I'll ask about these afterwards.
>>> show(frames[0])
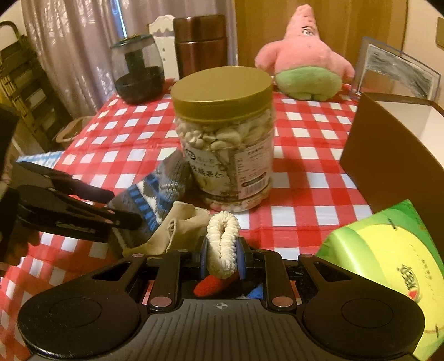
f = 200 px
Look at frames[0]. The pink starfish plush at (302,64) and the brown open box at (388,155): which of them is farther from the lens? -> the pink starfish plush
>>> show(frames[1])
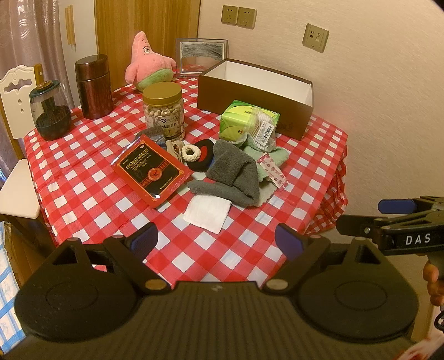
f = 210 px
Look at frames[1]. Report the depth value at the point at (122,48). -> ~60.9 centimetres
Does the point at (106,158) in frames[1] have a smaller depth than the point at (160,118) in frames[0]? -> no
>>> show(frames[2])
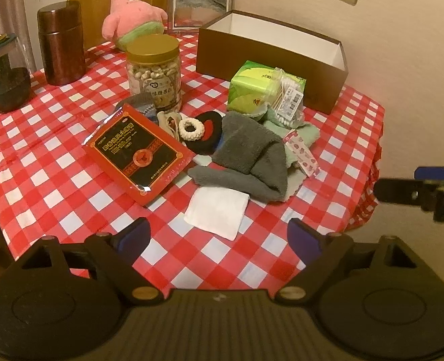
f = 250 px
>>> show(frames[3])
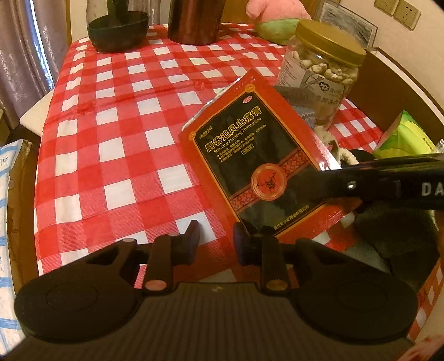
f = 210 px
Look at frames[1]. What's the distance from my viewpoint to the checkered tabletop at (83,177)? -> ~40.1 centimetres
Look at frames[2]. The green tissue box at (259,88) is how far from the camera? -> ~41.5 centimetres
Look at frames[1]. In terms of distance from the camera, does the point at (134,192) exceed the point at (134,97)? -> no
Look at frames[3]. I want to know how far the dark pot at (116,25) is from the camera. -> ~26.7 centimetres
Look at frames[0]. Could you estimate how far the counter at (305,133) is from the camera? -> ~32.0 centimetres
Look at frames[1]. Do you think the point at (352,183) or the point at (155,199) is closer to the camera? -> the point at (155,199)
